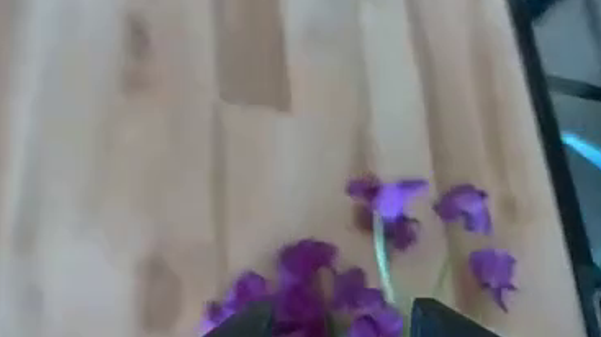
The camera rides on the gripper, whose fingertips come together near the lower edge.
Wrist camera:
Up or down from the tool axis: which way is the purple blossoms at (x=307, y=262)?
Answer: Down.
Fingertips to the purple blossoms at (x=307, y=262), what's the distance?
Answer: 13.5 cm.
